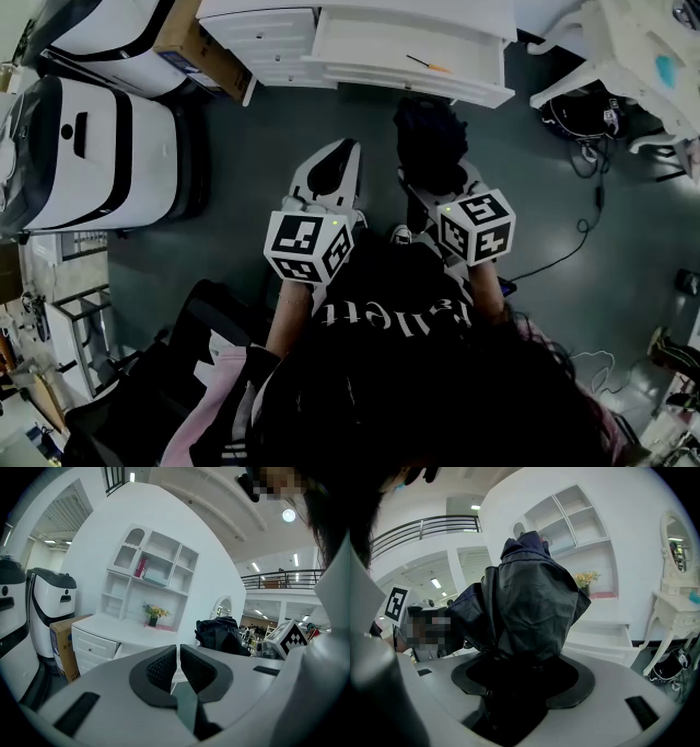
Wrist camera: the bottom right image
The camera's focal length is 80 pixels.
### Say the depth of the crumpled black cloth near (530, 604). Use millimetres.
approximately 70 millimetres

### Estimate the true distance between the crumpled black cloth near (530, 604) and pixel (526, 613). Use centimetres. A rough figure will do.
approximately 1 centimetre

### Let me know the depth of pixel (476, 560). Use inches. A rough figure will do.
approximately 89 inches

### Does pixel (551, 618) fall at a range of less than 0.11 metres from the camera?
yes

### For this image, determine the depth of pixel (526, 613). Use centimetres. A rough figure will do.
approximately 7 centimetres

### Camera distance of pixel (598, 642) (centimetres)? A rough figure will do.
approximately 38 centimetres

